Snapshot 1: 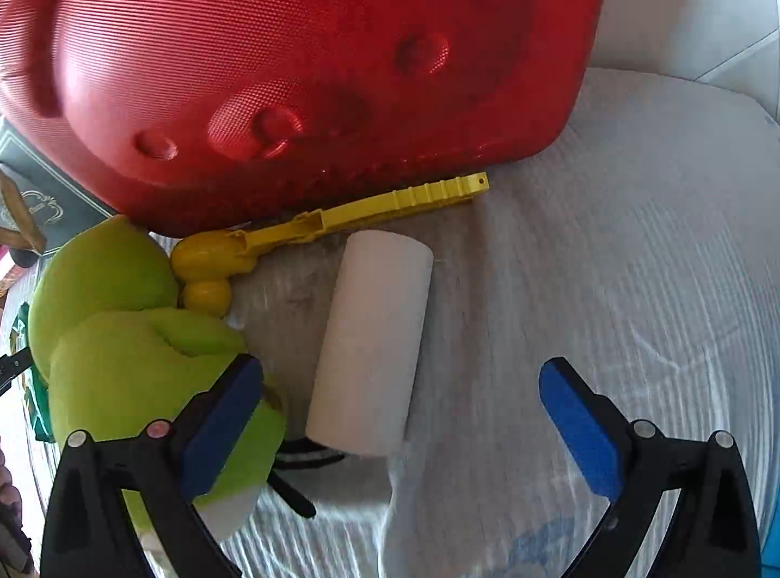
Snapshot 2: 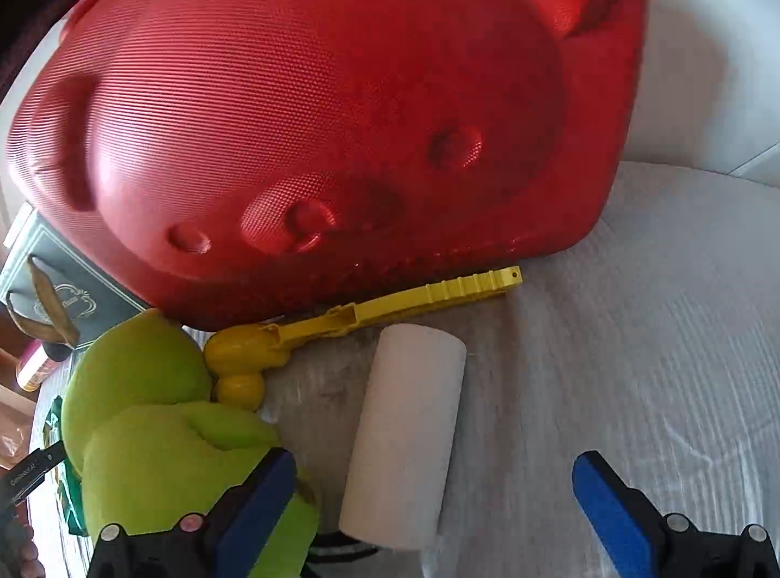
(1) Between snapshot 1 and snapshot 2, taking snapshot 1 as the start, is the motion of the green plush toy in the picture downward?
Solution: yes
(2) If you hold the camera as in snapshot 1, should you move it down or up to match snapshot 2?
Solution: up
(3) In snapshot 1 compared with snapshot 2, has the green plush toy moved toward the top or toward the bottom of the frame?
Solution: toward the top
